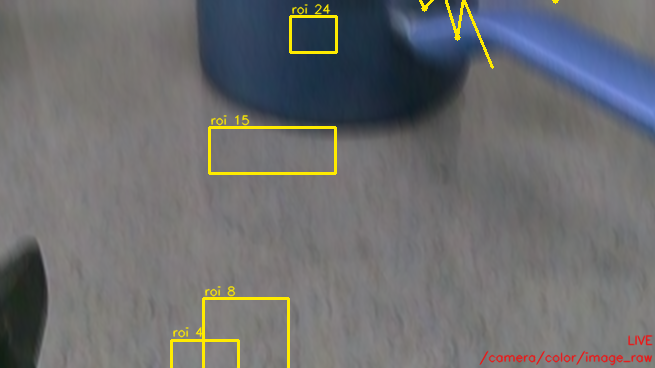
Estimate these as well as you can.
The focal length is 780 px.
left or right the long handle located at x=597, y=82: right
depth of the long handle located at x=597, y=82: 260 millimeters
